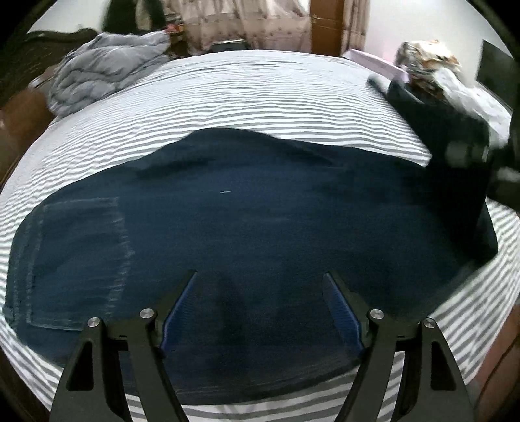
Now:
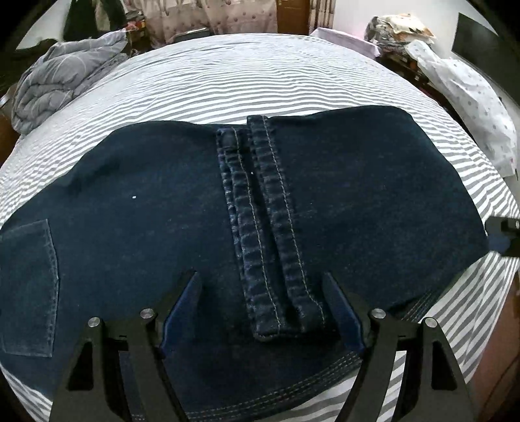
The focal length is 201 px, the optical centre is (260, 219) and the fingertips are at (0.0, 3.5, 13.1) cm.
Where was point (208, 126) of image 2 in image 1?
[288, 142]
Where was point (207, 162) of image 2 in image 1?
[282, 171]
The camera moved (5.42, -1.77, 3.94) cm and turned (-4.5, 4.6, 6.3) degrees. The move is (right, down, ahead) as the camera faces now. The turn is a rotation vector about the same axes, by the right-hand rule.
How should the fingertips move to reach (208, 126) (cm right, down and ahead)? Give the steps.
Same point in image 1: (288, 142)
Lens distortion: too large to triangulate
Depth ≈ 17.4 cm
Right of the camera ≈ -5.0 cm
Down from the camera ≈ -8.9 cm
Offset = (right, down, depth) - fingertips = (-5.0, -8.9, 17.4) - (0.0, 3.5, 13.1) = (-5.0, -12.4, 4.3) cm
Between the fingers? no
